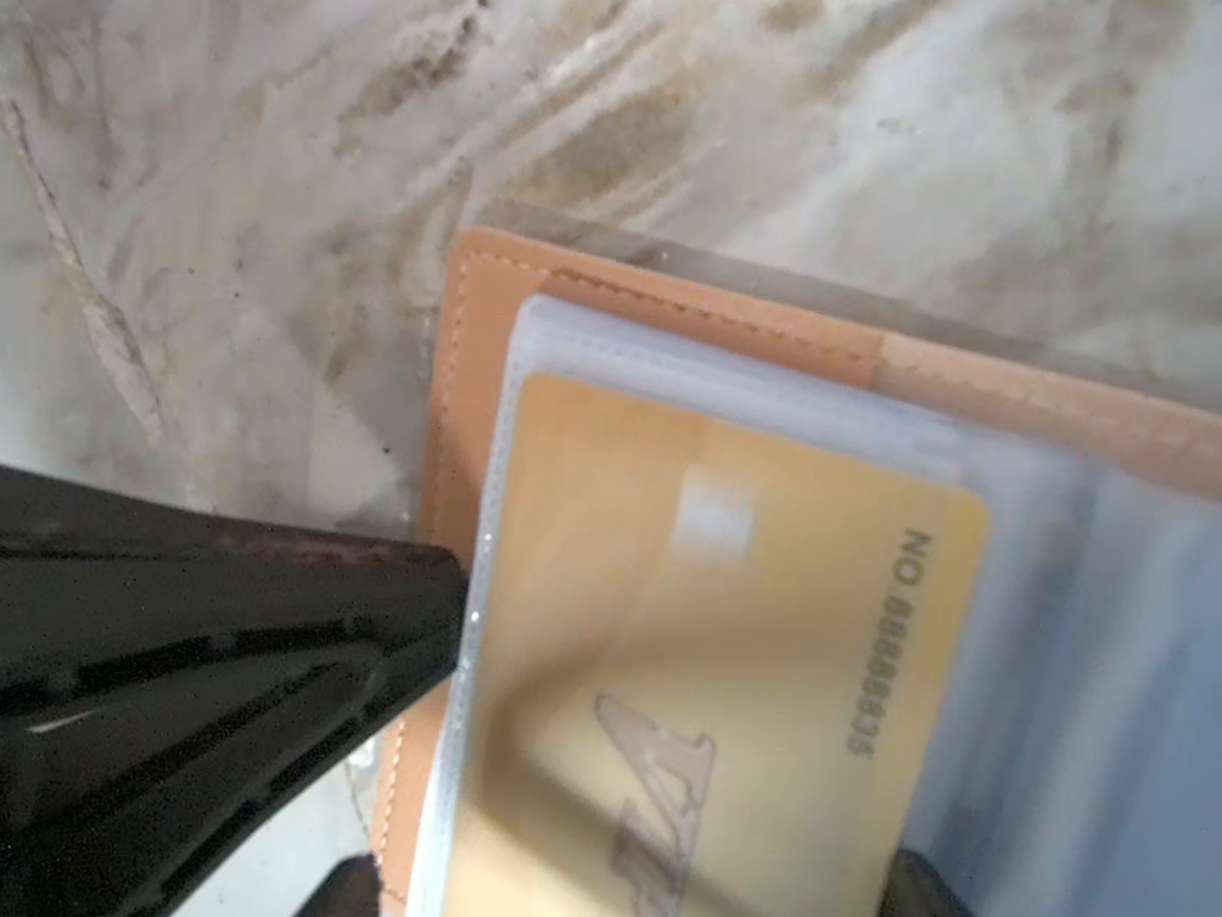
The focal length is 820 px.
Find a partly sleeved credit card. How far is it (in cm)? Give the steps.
Pixel: (690, 719)
Opposite edges: (470, 718), (898, 836)
Span in pixels = √((898 - 470)² + (836 - 718)²) = 444 px
Actual span ≈ 5.3 cm
Depth = focal length · actual span / span in pixels = 820 · 5.3 / 444 = 9.8 cm
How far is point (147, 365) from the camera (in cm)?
14.9
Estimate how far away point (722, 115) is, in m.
0.100
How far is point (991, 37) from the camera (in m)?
0.087
